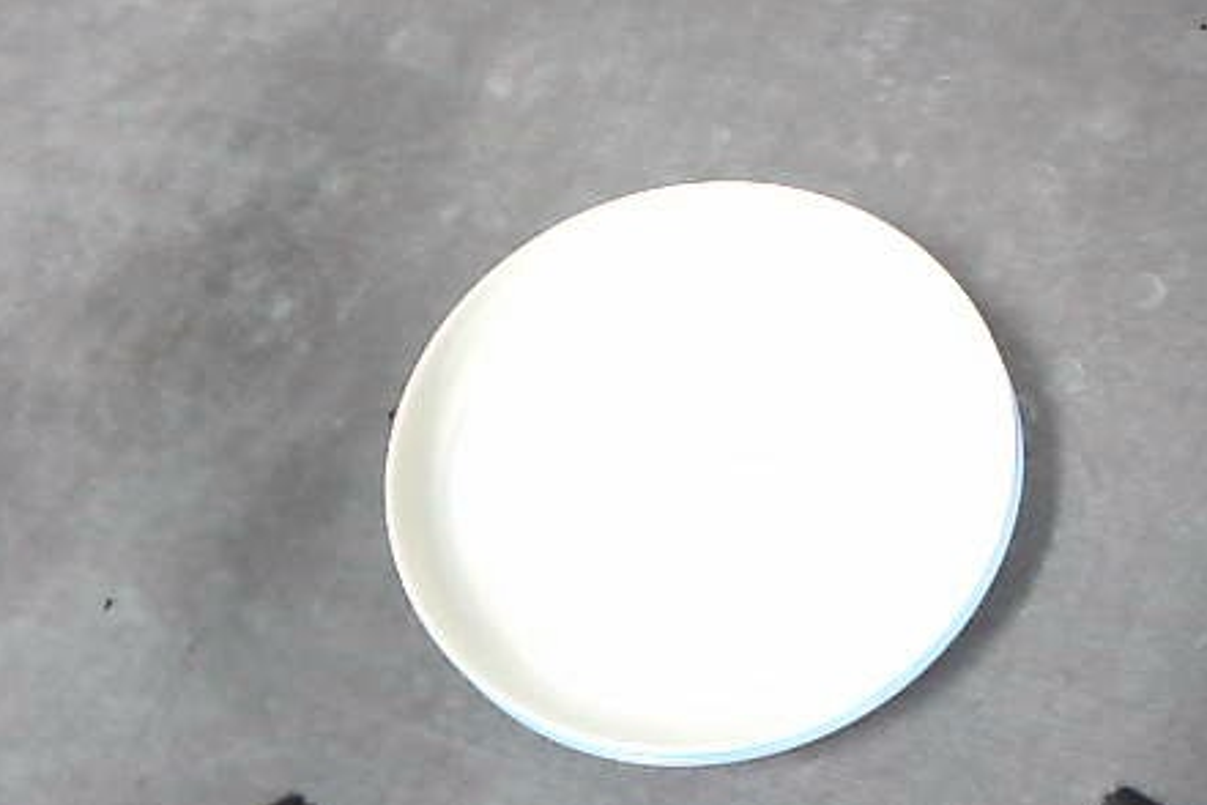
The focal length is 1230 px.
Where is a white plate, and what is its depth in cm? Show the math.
Location: (707, 469)
Edges: (485, 694), (926, 253)
Size in pixels = sqrt((926 - 485)^2 + (694 - 253)^2) = 624 px
Real size: about 20.3 cm
Distance = focal length * real size / size in pixels = 1230 * 20.3 / 624 = 40.0 cm
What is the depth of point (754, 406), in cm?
42.5
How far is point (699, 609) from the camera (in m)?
0.394
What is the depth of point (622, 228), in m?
0.457
